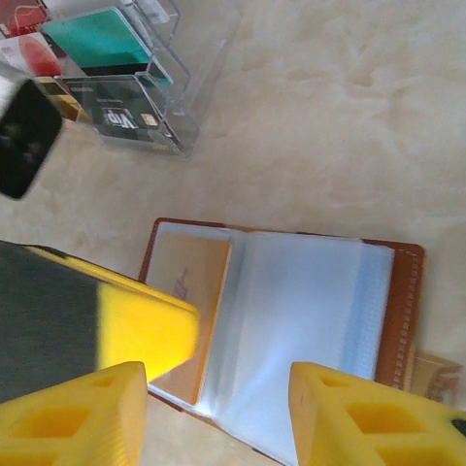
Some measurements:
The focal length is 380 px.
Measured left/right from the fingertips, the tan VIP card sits 1.6 cm to the left.
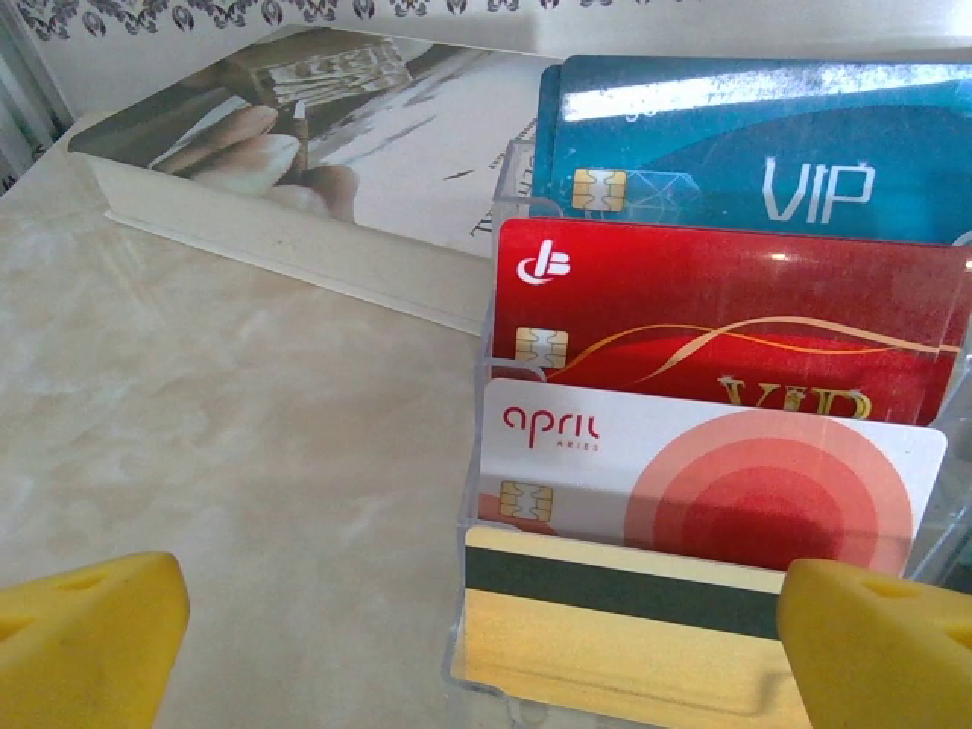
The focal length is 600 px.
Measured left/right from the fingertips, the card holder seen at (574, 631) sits 2.0 cm to the right.
